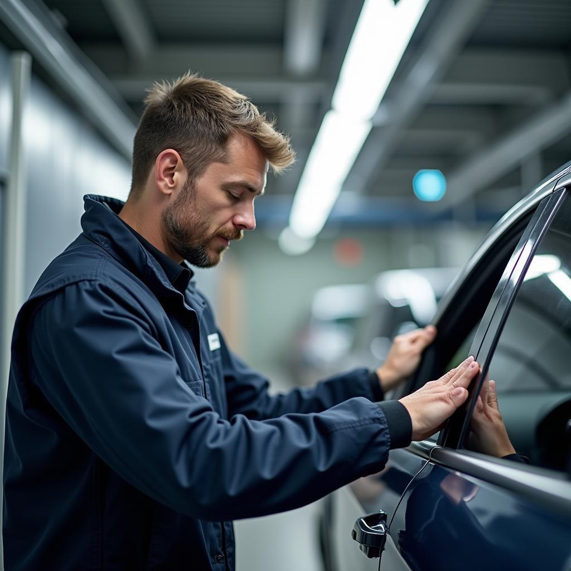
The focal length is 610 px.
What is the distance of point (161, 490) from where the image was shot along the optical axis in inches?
42.2

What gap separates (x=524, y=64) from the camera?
5094 millimetres

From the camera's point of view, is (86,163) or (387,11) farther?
(86,163)

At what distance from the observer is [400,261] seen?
15102 mm

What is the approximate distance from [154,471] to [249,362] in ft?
47.2

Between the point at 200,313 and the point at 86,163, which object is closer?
the point at 200,313

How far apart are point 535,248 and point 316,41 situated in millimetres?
3597

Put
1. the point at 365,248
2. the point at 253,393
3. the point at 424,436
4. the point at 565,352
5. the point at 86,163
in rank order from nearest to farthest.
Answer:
the point at 424,436
the point at 253,393
the point at 565,352
the point at 86,163
the point at 365,248

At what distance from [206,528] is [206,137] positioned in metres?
0.91

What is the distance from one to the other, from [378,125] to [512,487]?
4.59 metres

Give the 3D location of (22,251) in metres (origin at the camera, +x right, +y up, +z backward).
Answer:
(-1.17, 0.15, -2.70)

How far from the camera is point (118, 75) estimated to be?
4711 millimetres

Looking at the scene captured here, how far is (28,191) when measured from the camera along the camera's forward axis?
287 centimetres

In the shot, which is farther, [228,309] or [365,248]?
[365,248]

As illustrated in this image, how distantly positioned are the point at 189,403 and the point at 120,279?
31 cm

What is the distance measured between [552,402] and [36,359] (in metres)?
1.71

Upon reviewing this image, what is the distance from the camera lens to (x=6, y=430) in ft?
4.41

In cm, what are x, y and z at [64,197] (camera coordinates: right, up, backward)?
(-121, 48, -333)

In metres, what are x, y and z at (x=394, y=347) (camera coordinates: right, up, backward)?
(0.35, -0.20, -1.95)

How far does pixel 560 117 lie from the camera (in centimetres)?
521

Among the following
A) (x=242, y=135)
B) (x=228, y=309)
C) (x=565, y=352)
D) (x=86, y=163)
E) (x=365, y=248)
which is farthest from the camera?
(x=365, y=248)

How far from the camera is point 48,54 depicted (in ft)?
9.19

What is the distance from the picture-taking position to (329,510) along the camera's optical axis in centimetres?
245
